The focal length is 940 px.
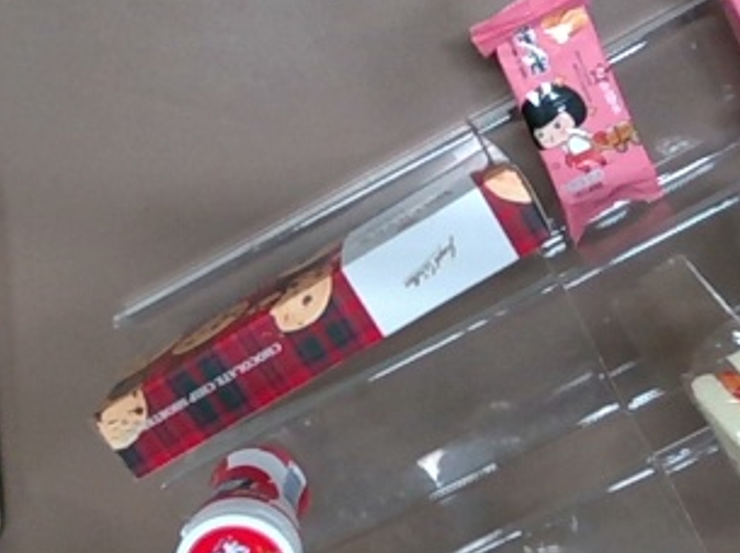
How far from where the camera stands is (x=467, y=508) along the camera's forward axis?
22.09 inches

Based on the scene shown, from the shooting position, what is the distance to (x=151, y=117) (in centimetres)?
53.5

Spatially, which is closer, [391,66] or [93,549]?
[391,66]

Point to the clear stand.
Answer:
(564,415)

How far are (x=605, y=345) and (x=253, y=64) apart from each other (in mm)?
257

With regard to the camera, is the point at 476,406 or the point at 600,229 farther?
the point at 476,406

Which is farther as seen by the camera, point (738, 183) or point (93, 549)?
point (93, 549)

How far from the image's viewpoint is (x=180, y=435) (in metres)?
0.46

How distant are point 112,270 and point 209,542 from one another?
211 millimetres

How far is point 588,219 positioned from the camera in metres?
0.48

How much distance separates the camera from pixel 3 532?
1.930 ft

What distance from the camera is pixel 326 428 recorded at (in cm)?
55.1

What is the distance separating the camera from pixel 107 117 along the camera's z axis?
536mm

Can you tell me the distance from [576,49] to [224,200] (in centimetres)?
21.4

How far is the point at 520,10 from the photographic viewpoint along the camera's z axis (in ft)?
1.52

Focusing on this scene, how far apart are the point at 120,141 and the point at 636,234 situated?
29.4cm

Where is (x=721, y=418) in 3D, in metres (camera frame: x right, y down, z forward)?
(0.146, 0.059, 0.386)

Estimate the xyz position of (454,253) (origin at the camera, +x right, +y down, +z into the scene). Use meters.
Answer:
(0.039, -0.011, 0.433)
